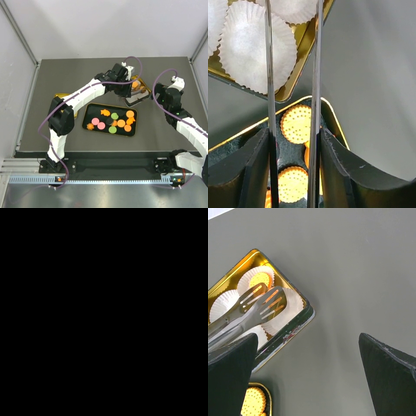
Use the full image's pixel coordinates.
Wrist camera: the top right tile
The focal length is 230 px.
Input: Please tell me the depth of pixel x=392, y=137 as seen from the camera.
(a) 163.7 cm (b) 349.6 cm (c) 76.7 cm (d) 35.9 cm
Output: (d) 35.9 cm
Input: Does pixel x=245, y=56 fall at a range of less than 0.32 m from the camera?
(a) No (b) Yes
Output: (b) Yes
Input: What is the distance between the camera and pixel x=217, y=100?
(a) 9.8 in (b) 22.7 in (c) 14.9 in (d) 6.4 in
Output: (a) 9.8 in
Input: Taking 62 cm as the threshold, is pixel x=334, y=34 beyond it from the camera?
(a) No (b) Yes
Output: (a) No
